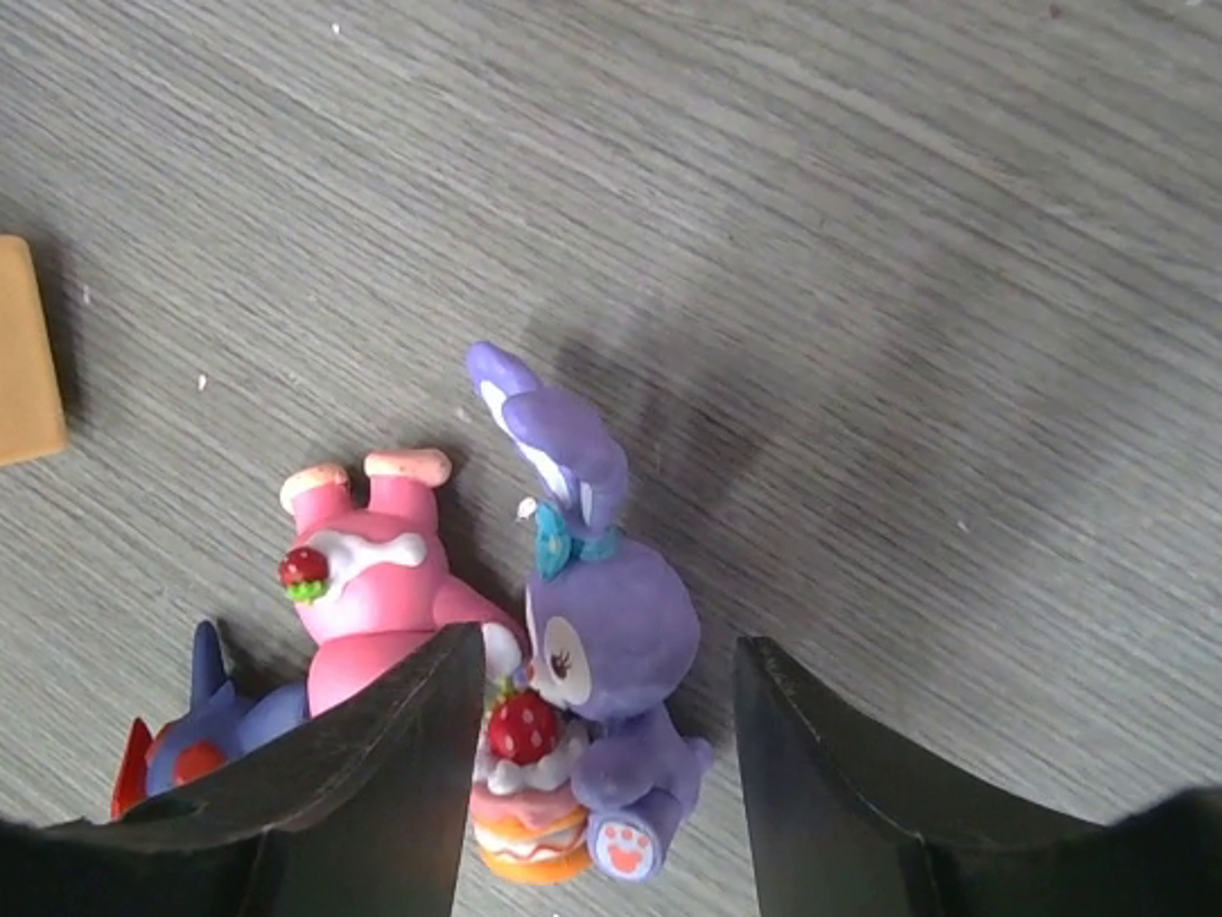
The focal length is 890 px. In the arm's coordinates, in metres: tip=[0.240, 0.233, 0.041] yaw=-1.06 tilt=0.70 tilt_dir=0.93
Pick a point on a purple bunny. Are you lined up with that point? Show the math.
Purple bunny: at (613, 626)
Going straight down, the gripper lands at: (603, 647)
Offset right in the image ≈ 0.003 m
Offset up in the image ≈ 0.006 m
Image right, in the arm's axes = (cos(yaw), sin(yaw)) = (cos(-1.06), sin(-1.06)) = (0.489, -0.872)
Image up, in the arm's axes = (-sin(yaw), cos(yaw)) = (0.872, 0.489)
Move = offset right × image right + offset up × image up = 0.003 × (0.489, -0.872) + 0.006 × (0.872, 0.489) = (0.007, 0.000) m
Target = tip + move = (0.240, 0.233) + (0.007, 0.000) = (0.247, 0.233) m
Length of the move = √(0.007² + 0.000²) = 0.007 m
Lined up (within 0.02 m)? 0.007 < 0.02, so yes
